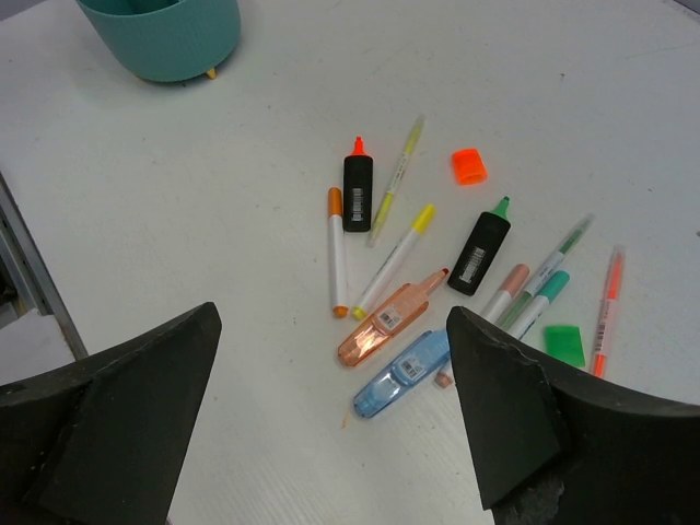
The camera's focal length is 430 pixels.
Q: Of the spot at x=191, y=443 and the spot at x=517, y=135, which sits deeper in the scene? Answer in a sentence.
A: Comparing how far the spot at x=191, y=443 and the spot at x=517, y=135 are from the camera, the farther is the spot at x=517, y=135.
Q: Check: the spot at x=264, y=336 nearer than 6 inches to camera? Write 1 for yes and 0 for no.
A: 0
Q: How far do you reckon the spot at x=191, y=443 is from the spot at x=517, y=135? Answer in a sentence.
A: Measured point to point, the spot at x=191, y=443 and the spot at x=517, y=135 are 15.8 inches apart.
Q: How far off is the spot at x=105, y=296 from whoever took this picture? Answer in a sentence.
A: The spot at x=105, y=296 lies at roughly 14.8 inches from the camera.
Q: I want to know how far the spot at x=316, y=339 is from the spot at x=264, y=336. Answer in a sentence.
A: The vector from the spot at x=316, y=339 to the spot at x=264, y=336 has a length of 1.7 inches.
